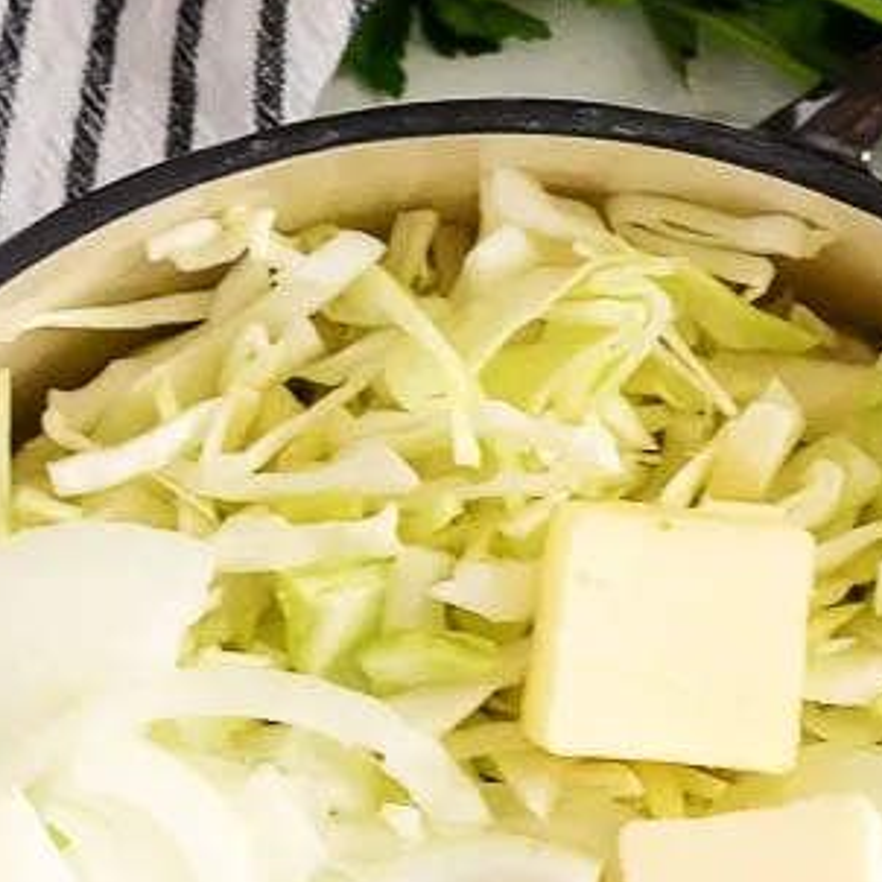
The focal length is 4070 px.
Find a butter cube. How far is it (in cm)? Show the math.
Position in the image: (673, 638)
Endpoints: (535, 629), (807, 643)
Size in the image = sqrt((807 - 535)^2 + (643 - 629)^2) = 272 px
Real size ≈ 3.8 cm
Distance from the camera = focal length * real size / size in the image = 4070 * 3.8 / 272 = 56.9 cm
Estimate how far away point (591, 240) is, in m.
0.599
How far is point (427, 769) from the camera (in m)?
0.577
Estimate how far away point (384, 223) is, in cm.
61.2
